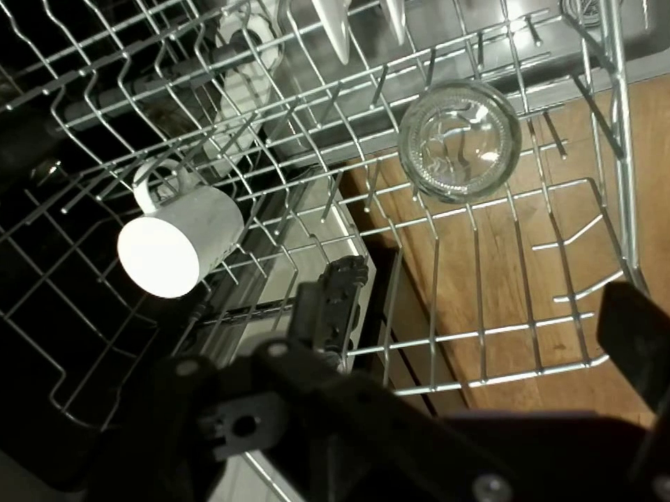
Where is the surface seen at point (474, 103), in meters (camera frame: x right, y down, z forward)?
(0.084, -0.088, 0.301)

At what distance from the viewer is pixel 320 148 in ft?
1.670

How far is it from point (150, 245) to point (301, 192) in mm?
160

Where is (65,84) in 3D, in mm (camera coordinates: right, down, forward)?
(-254, -158, 504)

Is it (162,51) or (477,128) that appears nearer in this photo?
(477,128)

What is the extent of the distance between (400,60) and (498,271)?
99.0cm

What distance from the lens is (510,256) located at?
126.6 cm

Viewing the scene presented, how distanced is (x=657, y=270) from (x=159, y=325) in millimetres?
1096

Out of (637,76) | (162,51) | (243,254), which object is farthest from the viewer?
(637,76)

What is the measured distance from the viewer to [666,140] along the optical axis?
0.955 metres

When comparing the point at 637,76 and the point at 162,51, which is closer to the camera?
the point at 162,51

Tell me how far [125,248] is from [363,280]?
0.749 ft

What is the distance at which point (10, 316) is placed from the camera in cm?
50.4

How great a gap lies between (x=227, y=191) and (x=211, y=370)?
0.465 metres

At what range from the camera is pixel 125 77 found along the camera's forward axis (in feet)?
1.599

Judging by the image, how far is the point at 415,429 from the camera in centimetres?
8.3

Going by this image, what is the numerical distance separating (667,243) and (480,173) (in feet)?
3.367

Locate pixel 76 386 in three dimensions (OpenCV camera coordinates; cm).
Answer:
(-26.2, 13.8, 53.9)

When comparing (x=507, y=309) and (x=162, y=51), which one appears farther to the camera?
(x=507, y=309)

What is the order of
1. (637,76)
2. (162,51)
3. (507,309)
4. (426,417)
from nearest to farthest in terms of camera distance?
(426,417), (162,51), (637,76), (507,309)

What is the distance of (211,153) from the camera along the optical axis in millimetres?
537

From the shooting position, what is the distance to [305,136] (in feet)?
1.594

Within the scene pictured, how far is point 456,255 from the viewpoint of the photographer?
4.319 ft
